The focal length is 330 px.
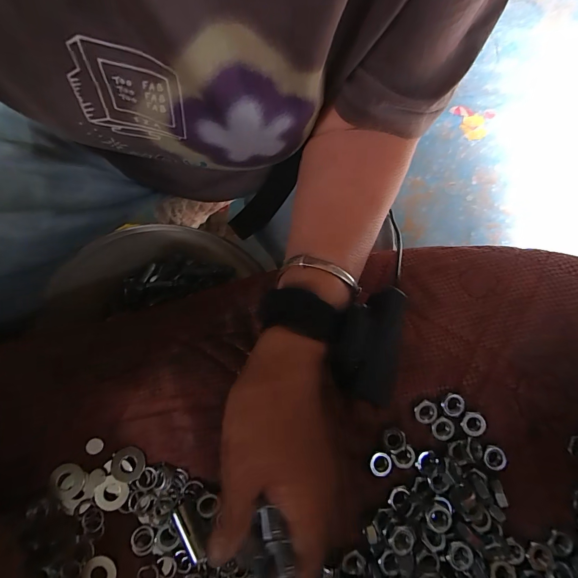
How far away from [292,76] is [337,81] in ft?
0.13

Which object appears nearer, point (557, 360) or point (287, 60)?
point (287, 60)

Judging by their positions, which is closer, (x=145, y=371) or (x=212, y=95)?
(x=212, y=95)

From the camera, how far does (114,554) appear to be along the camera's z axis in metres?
0.21

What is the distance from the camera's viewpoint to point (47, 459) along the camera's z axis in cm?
21.4

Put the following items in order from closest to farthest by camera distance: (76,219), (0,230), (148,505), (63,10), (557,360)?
(63,10), (148,505), (557,360), (0,230), (76,219)

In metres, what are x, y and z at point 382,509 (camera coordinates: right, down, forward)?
(0.064, 0.150, 0.223)

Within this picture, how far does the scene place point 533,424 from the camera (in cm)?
23.3

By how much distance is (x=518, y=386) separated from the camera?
236 mm

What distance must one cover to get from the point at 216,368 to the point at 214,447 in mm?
52

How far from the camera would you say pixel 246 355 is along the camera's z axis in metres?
0.24

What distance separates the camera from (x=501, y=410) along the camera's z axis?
0.771 ft

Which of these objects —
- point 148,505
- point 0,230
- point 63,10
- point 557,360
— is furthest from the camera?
point 0,230

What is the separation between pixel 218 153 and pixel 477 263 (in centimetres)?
22.3

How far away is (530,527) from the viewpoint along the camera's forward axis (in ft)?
0.74

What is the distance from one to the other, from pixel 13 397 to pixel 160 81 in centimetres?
23.1

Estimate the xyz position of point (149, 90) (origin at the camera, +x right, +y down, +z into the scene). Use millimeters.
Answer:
(-84, -119, 197)

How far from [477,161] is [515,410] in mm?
808

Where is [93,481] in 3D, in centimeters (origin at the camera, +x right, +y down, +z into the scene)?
(-12.8, 12.6, 21.5)

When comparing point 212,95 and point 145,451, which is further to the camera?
point 145,451

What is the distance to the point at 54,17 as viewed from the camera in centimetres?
16.0

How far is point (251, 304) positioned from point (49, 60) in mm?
199

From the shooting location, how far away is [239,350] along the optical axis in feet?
0.81
